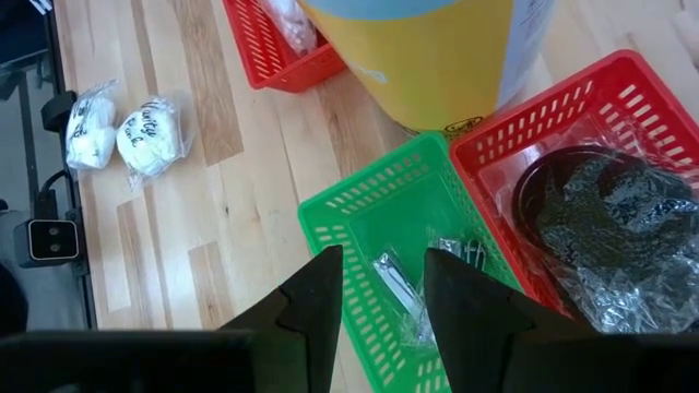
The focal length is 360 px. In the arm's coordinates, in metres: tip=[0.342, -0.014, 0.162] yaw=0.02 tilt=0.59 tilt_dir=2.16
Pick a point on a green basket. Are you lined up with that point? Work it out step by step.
Green basket: pixel (401, 201)
Where the gripper would land: (440, 249)
Error right in the image ~ -0.029 m
Error up in the image ~ 0.039 m
Image right, in the arm's axes = (cos(yaw), sin(yaw)) = (cos(0.02), sin(0.02)) = (1.000, 0.020)
Image up, in the arm's axes = (-sin(yaw), cos(yaw)) = (-0.020, 1.000)
Move = error right * image right + error up * image up = -0.029 * (1.000, 0.020) + 0.039 * (-0.020, 1.000) = (-0.030, 0.038) m
New position = tip + move = (0.342, -0.014) + (-0.030, 0.038) = (0.312, 0.024) m
Distance to move = sqrt((-0.030)**2 + 0.038**2) = 0.048 m
Lined up (within 0.02 m)? 0.048 >= 0.02, so no
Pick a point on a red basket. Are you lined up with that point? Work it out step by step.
Red basket: pixel (268, 59)
Where the gripper would land: (440, 249)
Error right in the image ~ -0.138 m
Error up in the image ~ 0.163 m
Image right, in the arm's axes = (cos(yaw), sin(yaw)) = (cos(0.02), sin(0.02)) = (1.000, 0.020)
Image up, in the arm's axes = (-sin(yaw), cos(yaw)) = (-0.020, 1.000)
Move = error right * image right + error up * image up = -0.138 * (1.000, 0.020) + 0.163 * (-0.020, 1.000) = (-0.141, 0.160) m
New position = tip + move = (0.342, -0.014) + (-0.141, 0.160) = (0.201, 0.146) m
Distance to move = sqrt((-0.141)**2 + 0.160**2) = 0.213 m
Lined up (within 0.02 m)? 0.213 >= 0.02, so no
